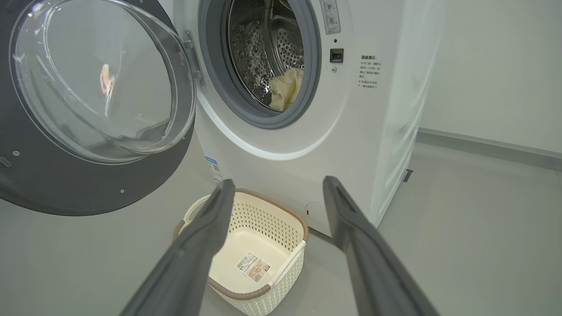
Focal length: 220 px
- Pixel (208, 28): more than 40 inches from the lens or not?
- no
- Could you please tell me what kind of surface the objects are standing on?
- A smooth grey floor
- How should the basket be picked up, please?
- Grip it gently by the rim
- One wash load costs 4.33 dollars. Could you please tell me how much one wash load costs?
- 4.33 dollars
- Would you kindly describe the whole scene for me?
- A white front-loading washing machine stands with its round door wide open, and a pale yellow cloth is visible in the metal drum. A cream plastic basket with a brown rim sits on the floor in front of it. Two dark gripper fingers reach in from the bottom of the view.
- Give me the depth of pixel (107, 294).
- around 20.5 inches
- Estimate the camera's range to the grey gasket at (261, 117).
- around 20.9 inches
